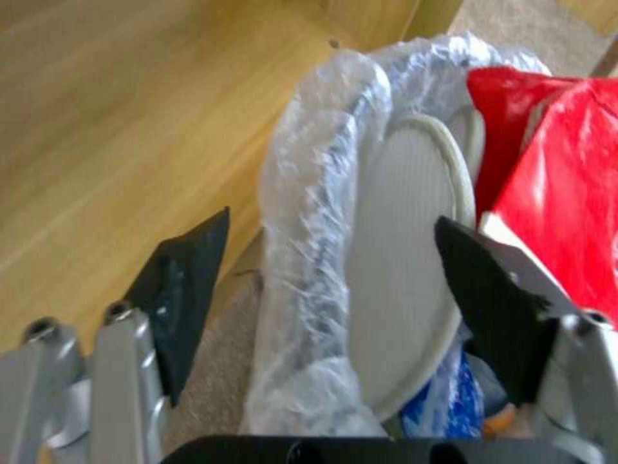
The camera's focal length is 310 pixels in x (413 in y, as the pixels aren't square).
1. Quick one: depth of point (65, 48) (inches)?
13 in
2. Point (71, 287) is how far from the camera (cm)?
23 cm
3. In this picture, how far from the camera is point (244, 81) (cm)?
34 cm
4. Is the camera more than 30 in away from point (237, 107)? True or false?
false
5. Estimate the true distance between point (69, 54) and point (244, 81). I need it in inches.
7 in
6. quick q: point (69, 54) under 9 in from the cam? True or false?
false
